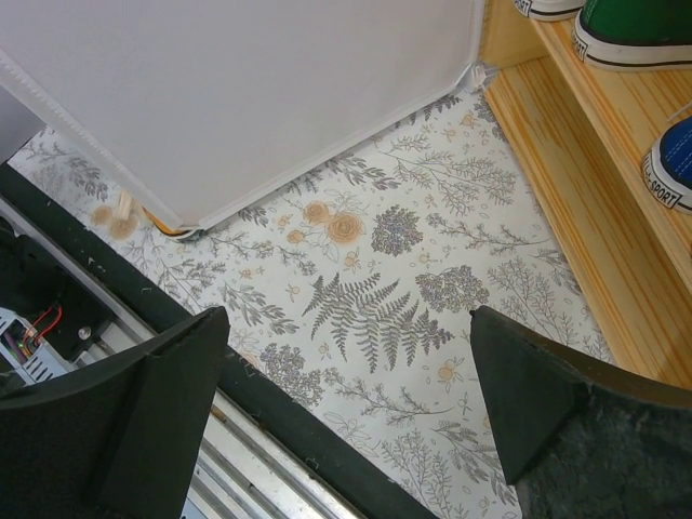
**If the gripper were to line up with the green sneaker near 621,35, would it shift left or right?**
right

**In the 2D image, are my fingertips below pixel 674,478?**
No.

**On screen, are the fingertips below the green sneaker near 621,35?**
Yes.

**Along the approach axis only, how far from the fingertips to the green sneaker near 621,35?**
The green sneaker near 621,35: 24 cm.

